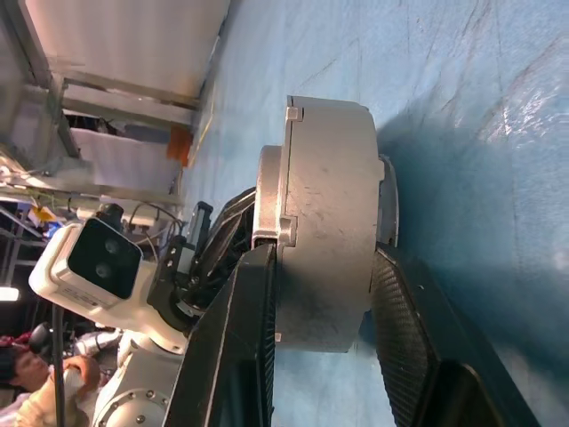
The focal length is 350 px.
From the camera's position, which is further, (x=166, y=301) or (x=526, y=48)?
(x=166, y=301)

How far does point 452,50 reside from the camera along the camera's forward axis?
0.12 metres

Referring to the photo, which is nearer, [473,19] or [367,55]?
[473,19]

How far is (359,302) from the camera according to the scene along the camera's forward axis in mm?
93

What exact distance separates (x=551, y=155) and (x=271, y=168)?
0.07 meters

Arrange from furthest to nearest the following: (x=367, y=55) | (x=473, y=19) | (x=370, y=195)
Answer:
(x=367, y=55) > (x=473, y=19) > (x=370, y=195)

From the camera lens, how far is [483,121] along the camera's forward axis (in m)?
0.10

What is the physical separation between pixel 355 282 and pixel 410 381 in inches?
1.11

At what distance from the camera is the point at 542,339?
0.08 m

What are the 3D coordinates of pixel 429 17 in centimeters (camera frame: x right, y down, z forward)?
(5.8, -7.6, 13.4)

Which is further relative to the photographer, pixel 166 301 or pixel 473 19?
pixel 166 301

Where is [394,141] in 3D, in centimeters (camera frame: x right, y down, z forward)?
(4.7, -3.0, 14.5)

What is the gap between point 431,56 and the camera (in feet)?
0.43

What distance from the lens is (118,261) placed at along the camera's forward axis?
19.9 cm

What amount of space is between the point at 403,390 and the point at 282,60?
306 millimetres

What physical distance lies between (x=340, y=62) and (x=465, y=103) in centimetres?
11.2

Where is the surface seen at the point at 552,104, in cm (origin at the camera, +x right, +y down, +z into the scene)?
(6.7, -2.7, 8.5)

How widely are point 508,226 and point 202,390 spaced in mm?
84

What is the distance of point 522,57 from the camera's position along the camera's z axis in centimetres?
9.4

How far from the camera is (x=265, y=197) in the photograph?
10.5 centimetres

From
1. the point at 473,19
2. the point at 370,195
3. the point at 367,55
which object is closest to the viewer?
the point at 370,195

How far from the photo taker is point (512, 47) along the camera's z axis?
97 mm

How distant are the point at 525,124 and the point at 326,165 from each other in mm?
53
